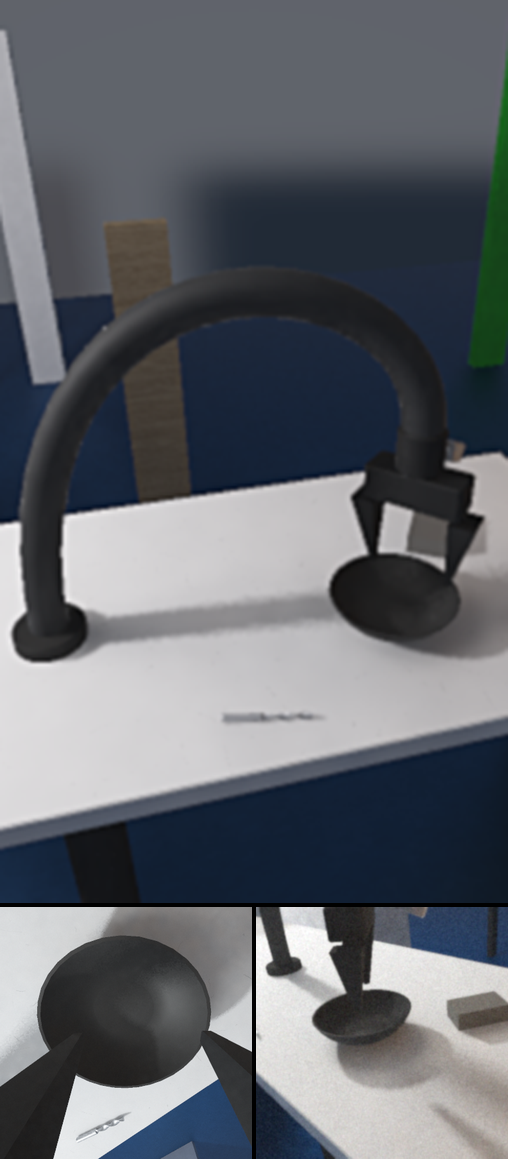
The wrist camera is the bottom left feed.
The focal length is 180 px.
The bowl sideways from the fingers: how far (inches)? It's 0.5 inches left.
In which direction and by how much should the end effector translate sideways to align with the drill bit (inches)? My estimate is 2.3 inches left.
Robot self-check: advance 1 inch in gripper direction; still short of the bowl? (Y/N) Y
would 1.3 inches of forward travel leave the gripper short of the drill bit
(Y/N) Y
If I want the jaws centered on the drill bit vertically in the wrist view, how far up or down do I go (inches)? I'd say 8.7 inches down.
